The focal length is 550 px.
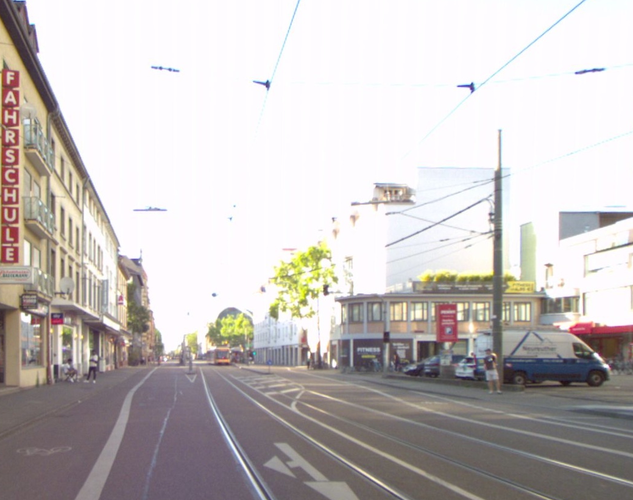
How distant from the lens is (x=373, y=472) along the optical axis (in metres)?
7.57

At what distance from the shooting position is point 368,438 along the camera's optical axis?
10.9 metres

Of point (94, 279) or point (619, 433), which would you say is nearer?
point (619, 433)

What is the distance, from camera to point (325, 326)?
7401 centimetres

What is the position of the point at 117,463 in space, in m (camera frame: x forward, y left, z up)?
(7.70, 3.05, -3.23)

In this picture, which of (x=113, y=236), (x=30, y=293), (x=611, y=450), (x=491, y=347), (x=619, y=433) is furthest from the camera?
(x=113, y=236)

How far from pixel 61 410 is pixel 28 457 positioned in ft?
24.2

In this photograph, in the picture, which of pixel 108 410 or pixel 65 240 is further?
pixel 65 240

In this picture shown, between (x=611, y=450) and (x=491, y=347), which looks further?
(x=491, y=347)

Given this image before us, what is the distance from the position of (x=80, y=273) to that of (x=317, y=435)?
26.9 meters

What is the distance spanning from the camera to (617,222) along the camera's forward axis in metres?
49.3

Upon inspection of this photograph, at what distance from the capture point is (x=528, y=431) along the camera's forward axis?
12828 millimetres

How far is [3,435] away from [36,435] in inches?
35.4

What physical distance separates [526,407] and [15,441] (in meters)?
15.6

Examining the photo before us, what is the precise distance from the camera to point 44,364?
23.0 metres

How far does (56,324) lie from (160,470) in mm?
19660

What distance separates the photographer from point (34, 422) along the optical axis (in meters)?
11.7

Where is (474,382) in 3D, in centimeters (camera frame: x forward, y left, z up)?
(2770, -697, -632)

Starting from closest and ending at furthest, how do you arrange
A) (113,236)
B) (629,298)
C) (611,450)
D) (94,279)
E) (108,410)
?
(611,450) < (108,410) < (94,279) < (629,298) < (113,236)

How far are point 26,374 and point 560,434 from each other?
17.8 meters

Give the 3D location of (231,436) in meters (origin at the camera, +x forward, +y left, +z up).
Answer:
(10.50, 1.68, -3.66)

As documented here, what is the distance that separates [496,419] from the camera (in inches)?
583

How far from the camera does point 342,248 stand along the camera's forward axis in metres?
66.3
